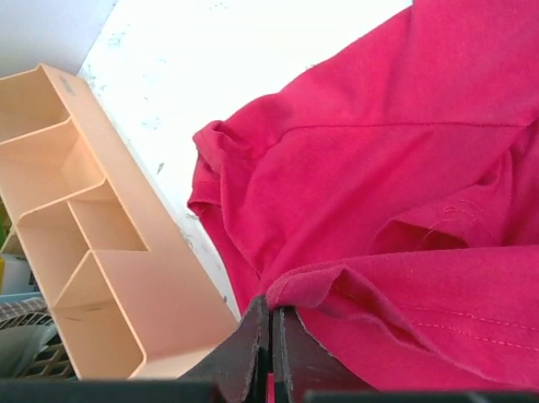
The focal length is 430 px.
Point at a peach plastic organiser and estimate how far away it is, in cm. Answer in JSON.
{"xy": [138, 310], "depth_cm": 25.3}
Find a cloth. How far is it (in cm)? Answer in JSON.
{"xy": [420, 196], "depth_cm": 22.7}
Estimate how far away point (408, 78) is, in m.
0.229
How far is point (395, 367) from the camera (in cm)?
20.3
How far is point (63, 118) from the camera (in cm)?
41.4
